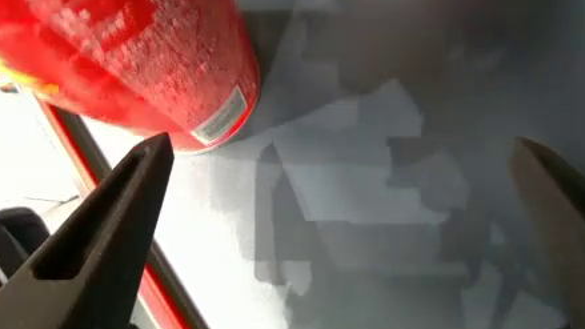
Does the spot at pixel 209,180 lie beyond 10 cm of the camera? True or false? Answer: true
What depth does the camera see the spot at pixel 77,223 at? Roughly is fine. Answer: About 9 cm from the camera.
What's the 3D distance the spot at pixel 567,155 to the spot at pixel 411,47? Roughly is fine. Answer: That's roughly 10 cm.
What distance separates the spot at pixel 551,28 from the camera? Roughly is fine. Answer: That's 22 cm.
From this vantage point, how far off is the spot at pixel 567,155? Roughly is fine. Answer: It's roughly 21 cm from the lens.
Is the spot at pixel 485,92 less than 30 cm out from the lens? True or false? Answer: true
